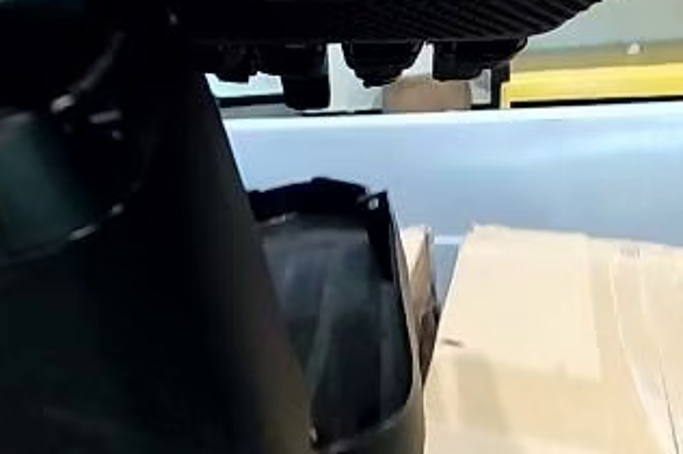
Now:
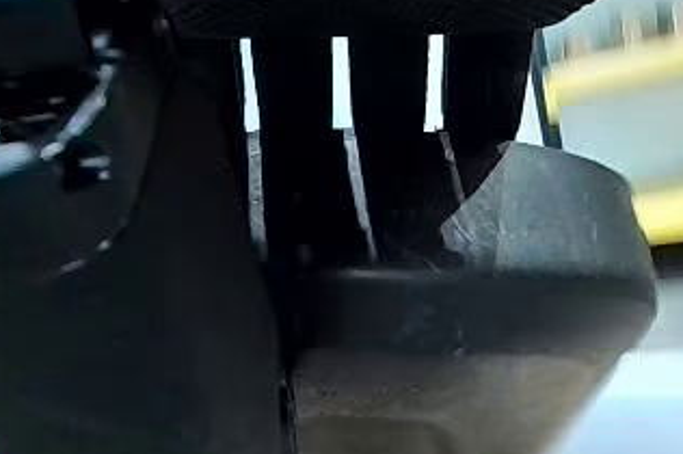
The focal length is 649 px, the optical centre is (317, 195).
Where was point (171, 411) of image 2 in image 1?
on the gripper
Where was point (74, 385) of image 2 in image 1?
on the gripper
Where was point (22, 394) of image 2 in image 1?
on the gripper
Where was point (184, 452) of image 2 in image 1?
on the gripper
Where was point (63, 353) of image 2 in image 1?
on the gripper
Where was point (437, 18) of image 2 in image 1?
on the gripper
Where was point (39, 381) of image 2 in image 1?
on the gripper
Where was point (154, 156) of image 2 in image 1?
on the gripper
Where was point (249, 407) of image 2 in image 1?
on the gripper
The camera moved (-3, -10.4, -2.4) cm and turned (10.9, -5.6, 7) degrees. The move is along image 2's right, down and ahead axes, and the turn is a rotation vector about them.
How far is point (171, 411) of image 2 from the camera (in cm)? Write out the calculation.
Same point in image 1: it moves with the camera, so can't triangulate
Estimated depth ≈ 6.8 cm
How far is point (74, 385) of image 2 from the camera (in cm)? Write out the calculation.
Same point in image 1: it moves with the camera, so can't triangulate
Estimated depth ≈ 6.4 cm
